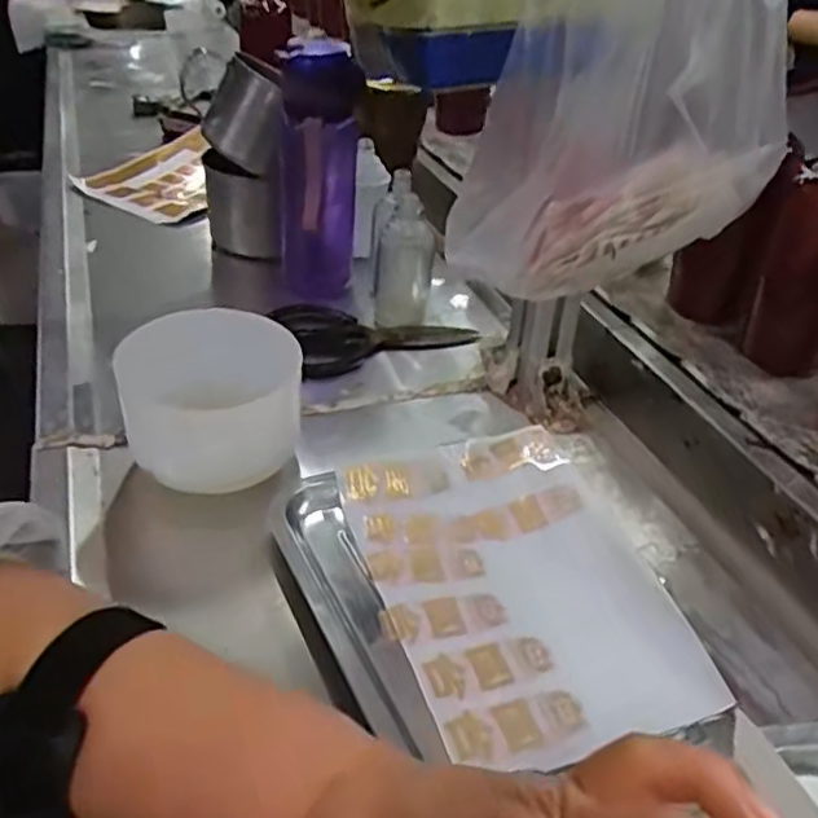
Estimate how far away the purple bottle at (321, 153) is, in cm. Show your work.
Edges: (321, 37), (321, 299)
Real size ≈ 24.3 cm
Size in pixels = 299 − 37 = 262 px
Focal length ≈ 760 px
Distance from the camera = focal length × real size / size in pixels = 760 × 24.3 / 262 = 70.5 cm
